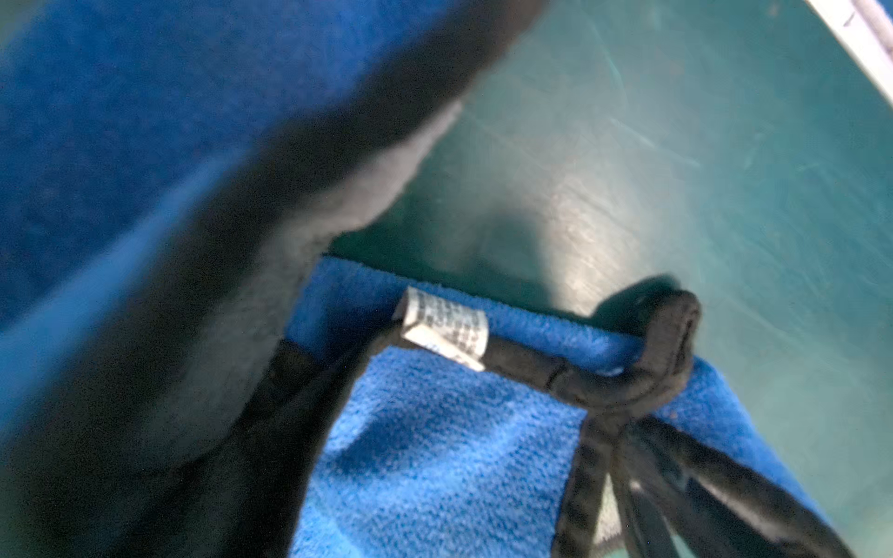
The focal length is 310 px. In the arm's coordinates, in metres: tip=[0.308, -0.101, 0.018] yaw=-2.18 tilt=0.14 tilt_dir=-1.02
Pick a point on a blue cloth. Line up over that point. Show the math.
Blue cloth: at (444, 463)
Going straight down, the gripper lands at: (447, 437)
Error right in the picture ≈ -0.001 m
Error up in the picture ≈ -0.007 m
Picture right, in the arm's axes = (cos(yaw), sin(yaw)) = (cos(-2.18), sin(-2.18)) = (-0.572, -0.820)
Picture up, in the arm's axes = (-sin(yaw), cos(yaw)) = (0.820, -0.572)
Move = error right × picture right + error up × picture up = -0.001 × (-0.572, -0.820) + (-0.007) × (0.820, -0.572) = (-0.005, 0.005) m
Goal = tip + move = (0.308, -0.101) + (-0.005, 0.005) = (0.303, -0.096) m
Length of the move = √((-0.005)² + 0.005²) = 0.007 m
Lined up already (within 0.02 m)? 0.007 < 0.02, so yes
